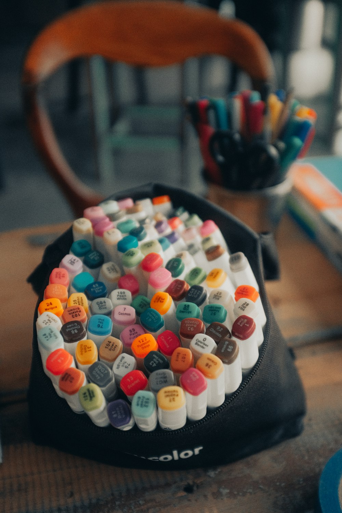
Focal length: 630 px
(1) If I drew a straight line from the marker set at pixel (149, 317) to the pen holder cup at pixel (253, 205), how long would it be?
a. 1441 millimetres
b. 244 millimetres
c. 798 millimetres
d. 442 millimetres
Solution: b
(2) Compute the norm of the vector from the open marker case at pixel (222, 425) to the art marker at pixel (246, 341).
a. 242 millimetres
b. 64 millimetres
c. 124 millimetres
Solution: b
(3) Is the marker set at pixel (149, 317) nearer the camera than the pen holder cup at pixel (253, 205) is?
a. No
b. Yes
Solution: b
